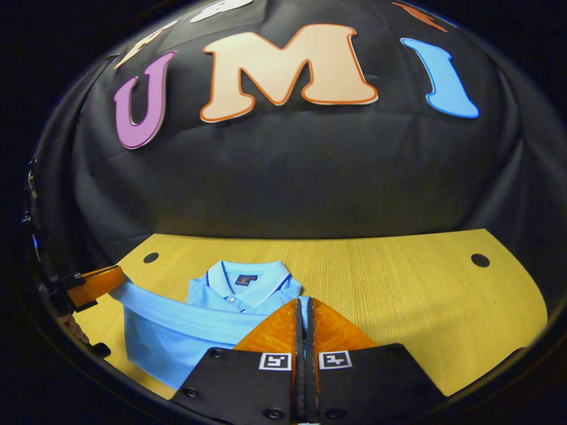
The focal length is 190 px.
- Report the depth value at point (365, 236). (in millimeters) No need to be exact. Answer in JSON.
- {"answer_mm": 428}
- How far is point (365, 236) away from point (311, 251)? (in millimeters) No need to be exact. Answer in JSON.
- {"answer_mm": 143}
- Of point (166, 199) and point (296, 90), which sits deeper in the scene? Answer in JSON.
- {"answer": "point (166, 199)"}
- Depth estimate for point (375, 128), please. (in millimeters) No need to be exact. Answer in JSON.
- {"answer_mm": 302}
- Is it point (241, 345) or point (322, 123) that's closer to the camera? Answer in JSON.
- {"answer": "point (241, 345)"}
